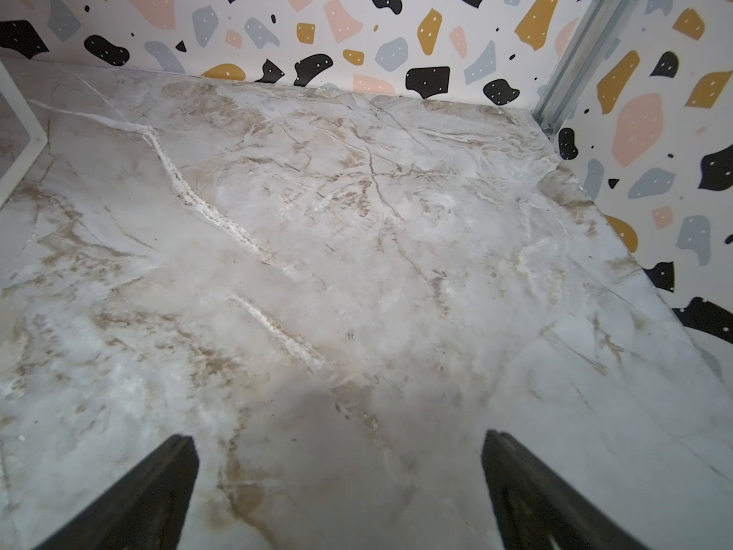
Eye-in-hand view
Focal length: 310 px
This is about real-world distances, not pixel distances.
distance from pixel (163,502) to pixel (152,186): 22.1 cm.
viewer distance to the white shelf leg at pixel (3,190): 19.7 cm.
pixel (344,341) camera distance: 17.7 cm.
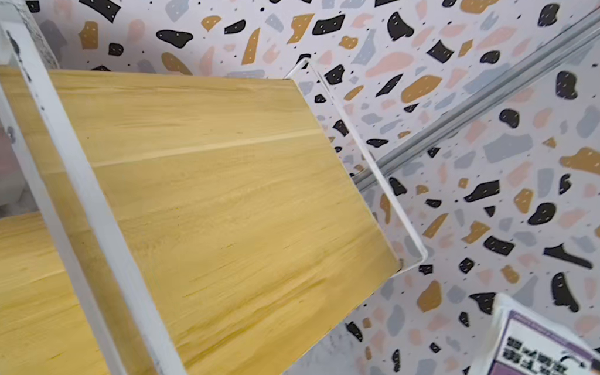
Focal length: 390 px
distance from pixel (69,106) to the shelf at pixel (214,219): 10.1 cm.
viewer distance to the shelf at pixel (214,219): 23.7 cm.
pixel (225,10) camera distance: 54.5 cm.
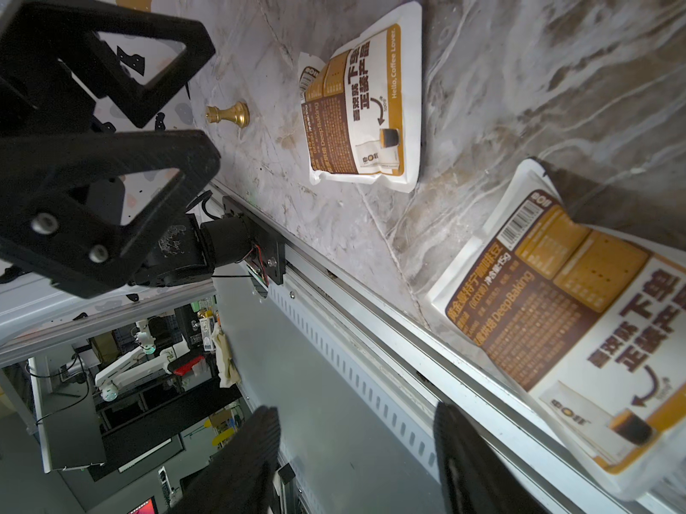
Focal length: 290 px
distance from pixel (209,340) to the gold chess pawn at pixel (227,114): 67.9 cm.
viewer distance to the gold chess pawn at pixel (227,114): 36.3 cm.
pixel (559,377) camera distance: 12.0 cm.
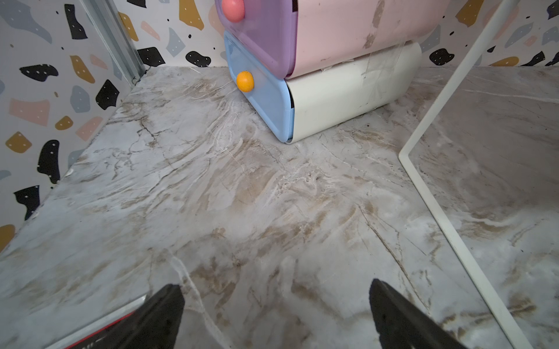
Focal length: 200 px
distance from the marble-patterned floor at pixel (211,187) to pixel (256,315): 12.4 cm.
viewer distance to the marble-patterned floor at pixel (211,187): 21.5 cm.
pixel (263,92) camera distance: 23.6 cm.
